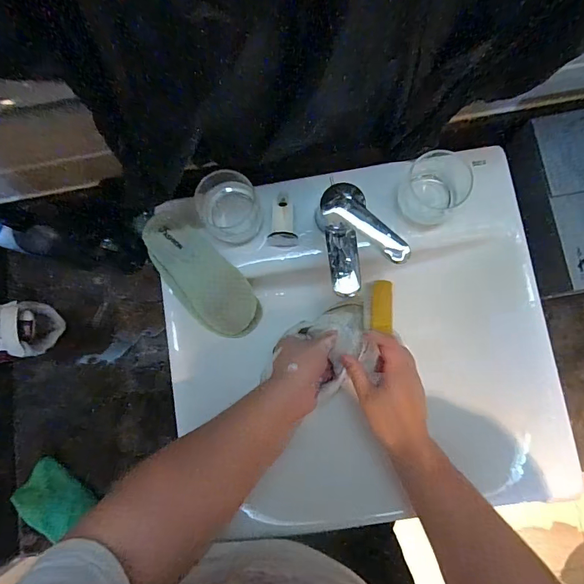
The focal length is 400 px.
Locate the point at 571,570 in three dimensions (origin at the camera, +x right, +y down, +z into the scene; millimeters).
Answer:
(876, 872, 1263)

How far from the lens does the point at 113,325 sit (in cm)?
67.9

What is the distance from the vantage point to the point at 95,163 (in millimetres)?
600

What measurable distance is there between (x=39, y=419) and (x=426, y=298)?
625mm

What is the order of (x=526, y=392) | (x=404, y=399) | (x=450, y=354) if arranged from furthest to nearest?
(x=450, y=354), (x=526, y=392), (x=404, y=399)

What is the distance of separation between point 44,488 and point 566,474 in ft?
2.35

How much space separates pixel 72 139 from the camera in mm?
568

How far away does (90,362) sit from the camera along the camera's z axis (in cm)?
66.9

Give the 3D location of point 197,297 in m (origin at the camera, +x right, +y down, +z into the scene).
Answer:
(-0.123, 0.007, 0.524)

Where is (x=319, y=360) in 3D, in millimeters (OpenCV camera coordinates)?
(33, 82, 488)

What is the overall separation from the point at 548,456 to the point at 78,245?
0.71 m

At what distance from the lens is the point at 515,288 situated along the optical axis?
1.683 ft

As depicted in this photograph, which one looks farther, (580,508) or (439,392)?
(580,508)

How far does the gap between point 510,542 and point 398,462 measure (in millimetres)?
118

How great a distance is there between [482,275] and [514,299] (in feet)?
0.16

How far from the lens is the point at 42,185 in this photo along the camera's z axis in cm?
57.0

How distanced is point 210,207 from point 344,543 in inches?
20.40

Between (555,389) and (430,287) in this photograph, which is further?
(430,287)

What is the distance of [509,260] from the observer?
514 mm

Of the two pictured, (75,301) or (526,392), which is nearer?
(526,392)

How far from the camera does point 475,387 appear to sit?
53.8cm

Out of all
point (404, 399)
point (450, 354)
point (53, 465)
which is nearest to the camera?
point (404, 399)

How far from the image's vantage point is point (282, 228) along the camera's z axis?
0.50 meters
